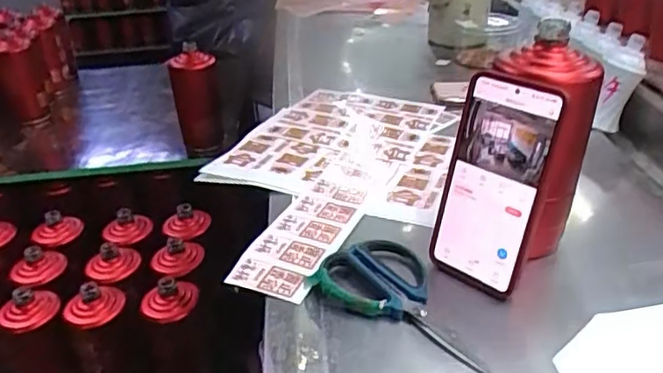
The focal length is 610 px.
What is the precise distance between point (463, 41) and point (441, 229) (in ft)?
2.137

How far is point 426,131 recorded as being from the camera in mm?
797

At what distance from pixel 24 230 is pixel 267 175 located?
730 mm

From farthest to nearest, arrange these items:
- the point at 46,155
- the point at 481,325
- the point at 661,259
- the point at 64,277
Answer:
1. the point at 46,155
2. the point at 64,277
3. the point at 661,259
4. the point at 481,325

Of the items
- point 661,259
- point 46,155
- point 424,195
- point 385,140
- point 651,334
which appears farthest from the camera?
point 46,155

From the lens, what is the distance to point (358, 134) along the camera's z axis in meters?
0.765

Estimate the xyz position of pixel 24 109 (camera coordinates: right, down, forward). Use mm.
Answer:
(-677, -170, 1347)

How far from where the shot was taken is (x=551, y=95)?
44.3cm

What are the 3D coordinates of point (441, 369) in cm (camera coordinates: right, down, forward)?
(7.6, 12.6, 42.1)

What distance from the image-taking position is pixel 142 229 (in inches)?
39.30

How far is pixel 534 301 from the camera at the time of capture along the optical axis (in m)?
0.500

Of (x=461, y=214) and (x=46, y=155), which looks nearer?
(x=461, y=214)

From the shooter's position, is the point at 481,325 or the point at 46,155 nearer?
the point at 481,325

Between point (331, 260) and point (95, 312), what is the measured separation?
45.0cm

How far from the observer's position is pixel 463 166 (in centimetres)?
49.3

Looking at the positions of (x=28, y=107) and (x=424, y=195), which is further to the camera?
(x=28, y=107)

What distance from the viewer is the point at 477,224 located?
49.6cm

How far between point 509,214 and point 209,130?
2.427 feet

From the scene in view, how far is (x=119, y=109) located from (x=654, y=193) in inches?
44.94

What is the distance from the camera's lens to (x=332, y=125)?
2.609 feet

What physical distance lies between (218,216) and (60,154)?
1.510 ft

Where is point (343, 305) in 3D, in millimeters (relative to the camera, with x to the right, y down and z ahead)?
(9, 94, 481)

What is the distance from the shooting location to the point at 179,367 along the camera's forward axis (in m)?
0.873
